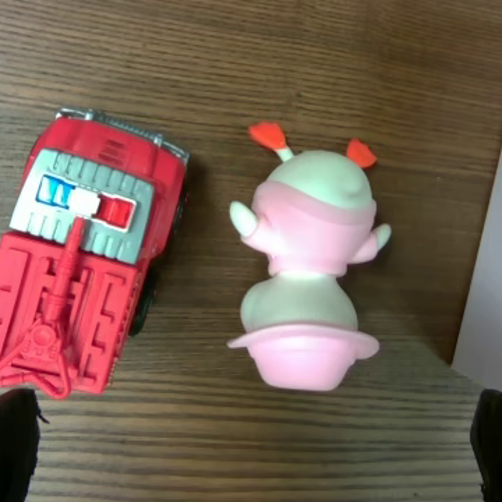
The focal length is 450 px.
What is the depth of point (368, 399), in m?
0.25
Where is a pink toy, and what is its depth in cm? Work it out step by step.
Position in the image: (306, 223)
Edge pixels: (293, 388), (317, 151)
Size in pixels = √((317 - 293)² + (388 - 151)²) = 238 px
Physical size ≈ 10.0 cm
Depth = focal length · physical size / size in pixels = 450 · 10.0 / 238 = 18.9 cm
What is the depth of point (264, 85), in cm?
21.9
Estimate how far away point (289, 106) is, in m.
0.22
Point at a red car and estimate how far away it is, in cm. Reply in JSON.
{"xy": [70, 283], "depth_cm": 14.5}
